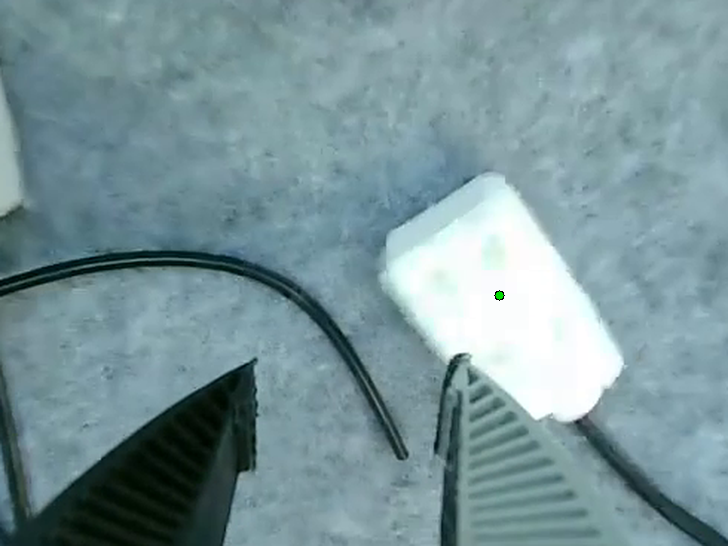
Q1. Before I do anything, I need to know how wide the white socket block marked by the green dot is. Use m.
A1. About 0.031 metres, judging by the image.

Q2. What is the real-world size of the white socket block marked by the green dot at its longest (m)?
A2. Probably 0.056 metres.

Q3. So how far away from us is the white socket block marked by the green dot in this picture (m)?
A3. Somewhere near 0.134 metres.

